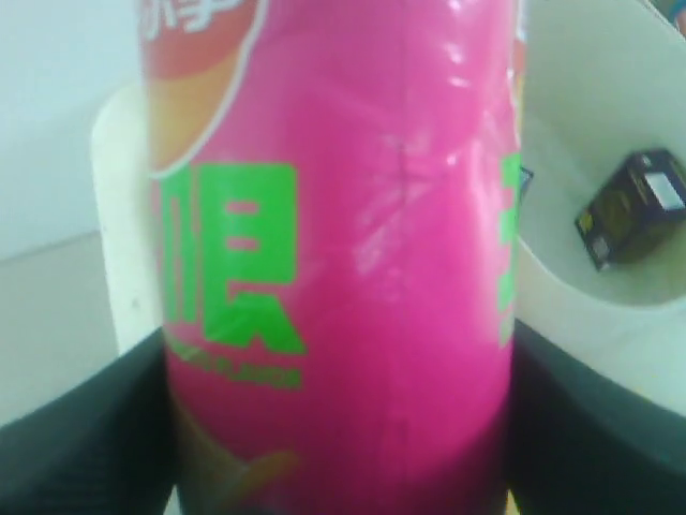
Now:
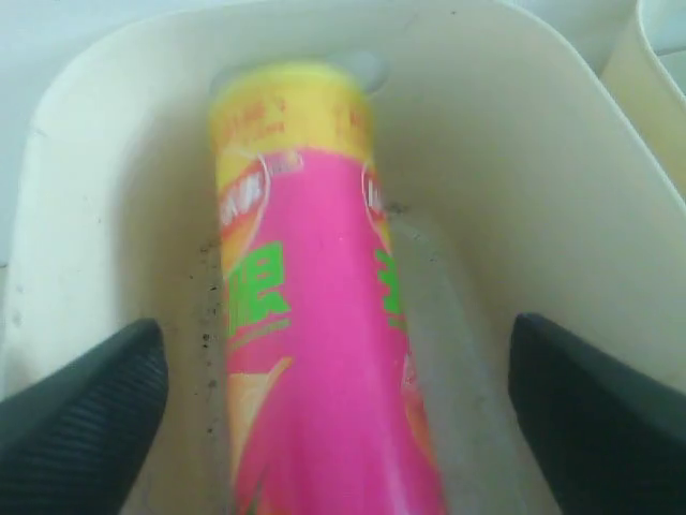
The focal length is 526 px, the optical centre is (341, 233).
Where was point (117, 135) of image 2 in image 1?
[131, 145]
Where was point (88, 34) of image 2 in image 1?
[107, 93]
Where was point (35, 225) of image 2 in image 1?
[103, 191]
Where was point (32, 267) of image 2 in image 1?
[106, 209]
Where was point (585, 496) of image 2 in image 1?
on the gripper
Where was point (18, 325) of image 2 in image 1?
[106, 232]
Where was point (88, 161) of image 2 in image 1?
[119, 160]
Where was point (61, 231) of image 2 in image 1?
[114, 194]
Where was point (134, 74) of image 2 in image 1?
[135, 111]
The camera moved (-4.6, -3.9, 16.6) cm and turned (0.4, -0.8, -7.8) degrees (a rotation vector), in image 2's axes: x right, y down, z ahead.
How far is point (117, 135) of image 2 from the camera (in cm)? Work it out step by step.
Same point in image 1: (131, 145)
Lens distortion: small
With the camera's turn undone = (131, 145) rotated by (-0.4, 0.8, 7.8) degrees = (153, 122)
Parallax in x = 153 - 117 = 36 px
Pixels from centre = 153 - 341 = -188 px
Depth = (focal length * move right - pixels from centre * move ahead) / parallax = (526 * (-4.6) - (-188) * 16.6) / 36 = (-2419.6 - (-3120.8)) / 36 = 701.2 / 36 = 19.5 cm
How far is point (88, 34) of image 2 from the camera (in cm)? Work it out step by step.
Same point in image 1: (107, 93)
Lens distortion: small
With the camera's turn undone = (107, 93) rotated by (-0.4, 0.8, 7.8) degrees = (137, 68)
Parallax in x = 137 - 88 = 49 px
Pixels from centre = 137 - 341 = -204 px
Depth = (focal length * move right - pixels from centre * move ahead) / parallax = (526 * (-4.6) - (-204) * 16.6) / 49 = (-2419.6 - (-3386.4)) / 49 = 966.8 / 49 = 19.7 cm
